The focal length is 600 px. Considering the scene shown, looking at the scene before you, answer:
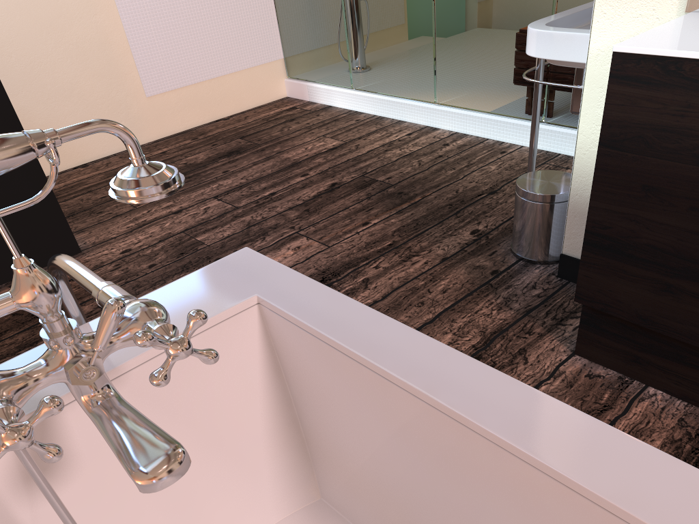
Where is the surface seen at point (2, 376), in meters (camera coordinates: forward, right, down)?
(0.55, -0.32, 0.08)

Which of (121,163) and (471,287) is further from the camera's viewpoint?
(121,163)

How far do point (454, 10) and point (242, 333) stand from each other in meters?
2.71

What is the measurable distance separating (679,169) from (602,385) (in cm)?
64

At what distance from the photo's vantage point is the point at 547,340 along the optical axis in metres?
1.81

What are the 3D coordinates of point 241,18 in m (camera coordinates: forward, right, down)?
(3.93, -0.70, -1.74)

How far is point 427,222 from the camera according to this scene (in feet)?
8.26

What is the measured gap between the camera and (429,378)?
736 mm

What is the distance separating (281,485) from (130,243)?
186 cm

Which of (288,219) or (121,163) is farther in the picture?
(121,163)

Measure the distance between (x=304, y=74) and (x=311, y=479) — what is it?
11.8 ft

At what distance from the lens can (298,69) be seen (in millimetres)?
4197

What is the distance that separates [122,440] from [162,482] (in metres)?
0.06

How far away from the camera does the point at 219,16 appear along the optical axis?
12.5 ft

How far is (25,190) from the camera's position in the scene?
2.34 m

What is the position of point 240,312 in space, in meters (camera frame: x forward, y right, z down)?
(0.92, -0.17, 0.04)

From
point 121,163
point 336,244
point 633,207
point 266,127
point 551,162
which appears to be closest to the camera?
point 633,207

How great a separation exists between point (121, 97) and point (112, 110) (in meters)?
0.10

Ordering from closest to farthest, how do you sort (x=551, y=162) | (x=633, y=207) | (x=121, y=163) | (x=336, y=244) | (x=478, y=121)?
(x=633, y=207)
(x=336, y=244)
(x=551, y=162)
(x=478, y=121)
(x=121, y=163)

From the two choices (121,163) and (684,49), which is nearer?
(684,49)

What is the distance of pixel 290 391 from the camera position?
40.1 inches

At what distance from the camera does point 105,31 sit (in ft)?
11.1

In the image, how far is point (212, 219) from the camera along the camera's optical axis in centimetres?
275
